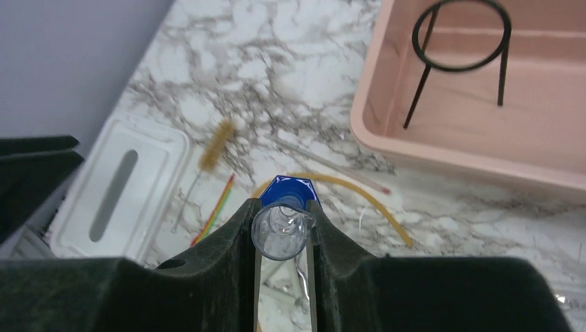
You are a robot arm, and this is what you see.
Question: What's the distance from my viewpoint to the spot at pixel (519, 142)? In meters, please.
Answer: I'd say 0.343 meters.

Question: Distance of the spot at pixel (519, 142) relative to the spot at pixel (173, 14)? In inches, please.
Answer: It's about 25.3 inches.

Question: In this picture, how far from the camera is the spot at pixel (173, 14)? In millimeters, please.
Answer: The spot at pixel (173, 14) sits about 614 millimeters away.

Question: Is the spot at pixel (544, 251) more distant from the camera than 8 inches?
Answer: yes

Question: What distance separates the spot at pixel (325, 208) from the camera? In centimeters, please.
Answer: The depth is 40.6 centimeters.

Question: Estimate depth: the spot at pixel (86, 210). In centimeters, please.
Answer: It's roughly 53.4 centimeters from the lens.

